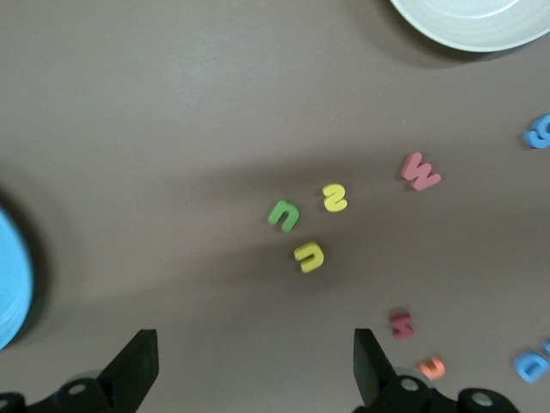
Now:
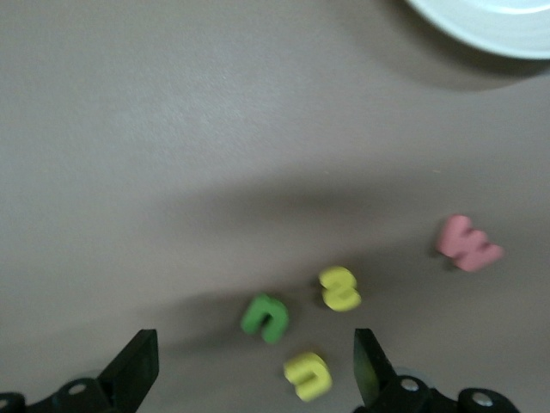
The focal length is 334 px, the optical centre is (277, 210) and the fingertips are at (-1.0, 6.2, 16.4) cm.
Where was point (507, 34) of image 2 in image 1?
[456, 32]
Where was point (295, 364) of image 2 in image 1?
[302, 248]
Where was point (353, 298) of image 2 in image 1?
[343, 204]
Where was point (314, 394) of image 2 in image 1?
[313, 268]
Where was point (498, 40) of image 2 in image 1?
[450, 36]
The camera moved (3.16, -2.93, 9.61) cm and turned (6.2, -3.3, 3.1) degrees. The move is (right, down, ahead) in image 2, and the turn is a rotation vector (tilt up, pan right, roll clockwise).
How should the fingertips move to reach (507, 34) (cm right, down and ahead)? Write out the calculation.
In image 1: (456, 32)
Lens distortion: small
With the camera's turn undone = (456, 32) rotated by (-6.2, 3.3, -3.1) degrees = (463, 62)
Shift in x = 463 - 507 = -44 px
Pixels from centre = 463 - 277 = 186 px
Depth = (focal length * move right - pixels from centre * move ahead) / shift = (334 * 3.16 - 186 * 9.61) / (-44) = (1055.44 - 1787.46) / (-44) = -732.02 / (-44) = 16.6 cm
Right of the camera = (x - centre x) * depth / focal length = (507 - 277) * 16.6 / 334 = 11.4 cm
Down from the camera = (y - centre y) * depth / focal length = (34 - 210) * 16.6 / 334 = -8.7 cm
From the fingertips = (right, down, depth) - fingertips = (11.4, -8.7, 16.6) - (-1.0, 6.2, 16.4) = (12.4, -14.9, 0.2) cm
If I closed now, would that point be between the fingertips? no
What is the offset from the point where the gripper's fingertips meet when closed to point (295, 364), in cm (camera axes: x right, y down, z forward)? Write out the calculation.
In image 1: (302, 248)
Lens distortion: small
With the camera's turn undone = (302, 248) rotated by (-6.2, 3.3, -3.1) degrees = (325, 284)
Shift in y = 284 - 364 = -80 px
Pixels from centre = 284 - 210 = 74 px
Depth = (focal length * move down - pixels from centre * move ahead) / shift = (334 * (-2.93) - 74 * 9.61) / (-80) = (-978.62 - 711.14) / (-80) = -1689.76 / (-80) = 21.1 cm
Right of the camera = (x - centre x) * depth / focal length = (295 - 277) * 21.1 / 334 = 1.1 cm
Down from the camera = (y - centre y) * depth / focal length = (364 - 210) * 21.1 / 334 = 9.7 cm
From the fingertips = (right, down, depth) - fingertips = (1.1, 9.7, 21.1) - (-1.0, 6.2, 16.4) = (2.1, 3.5, 4.7) cm
If I closed now, would that point be between the fingertips? no
